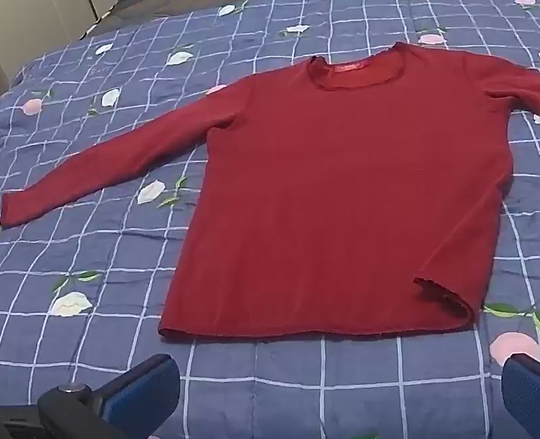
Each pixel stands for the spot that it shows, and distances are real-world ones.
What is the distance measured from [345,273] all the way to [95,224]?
1.225 feet

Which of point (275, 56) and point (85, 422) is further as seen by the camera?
point (275, 56)

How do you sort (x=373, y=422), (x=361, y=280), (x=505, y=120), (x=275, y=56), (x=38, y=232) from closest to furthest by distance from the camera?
(x=373, y=422), (x=361, y=280), (x=505, y=120), (x=38, y=232), (x=275, y=56)

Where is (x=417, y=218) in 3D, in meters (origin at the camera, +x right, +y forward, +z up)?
(0.157, 0.509, 0.002)

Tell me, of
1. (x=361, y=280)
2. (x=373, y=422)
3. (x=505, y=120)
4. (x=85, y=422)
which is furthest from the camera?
(x=505, y=120)

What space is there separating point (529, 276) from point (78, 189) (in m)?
0.645

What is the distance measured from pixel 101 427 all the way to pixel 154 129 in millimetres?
750

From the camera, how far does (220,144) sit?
2.330 ft

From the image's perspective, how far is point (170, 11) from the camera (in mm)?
1352

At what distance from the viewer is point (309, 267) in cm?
50.4

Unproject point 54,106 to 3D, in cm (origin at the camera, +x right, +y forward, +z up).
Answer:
(-46.9, 97.4, 24.2)

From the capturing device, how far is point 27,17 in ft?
5.754

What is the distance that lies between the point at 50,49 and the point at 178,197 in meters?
1.685

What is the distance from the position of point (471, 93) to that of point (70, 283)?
0.606m

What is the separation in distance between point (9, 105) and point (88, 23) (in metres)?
1.445

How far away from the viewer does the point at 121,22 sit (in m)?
1.426

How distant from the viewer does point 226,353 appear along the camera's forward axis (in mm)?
470

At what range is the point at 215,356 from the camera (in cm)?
47.0

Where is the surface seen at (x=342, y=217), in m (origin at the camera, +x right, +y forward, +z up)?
(0.080, 0.543, 0.002)

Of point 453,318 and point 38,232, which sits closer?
point 453,318

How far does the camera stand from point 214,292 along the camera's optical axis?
51.4 cm

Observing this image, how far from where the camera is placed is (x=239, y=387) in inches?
17.42

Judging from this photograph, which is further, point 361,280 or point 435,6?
point 435,6
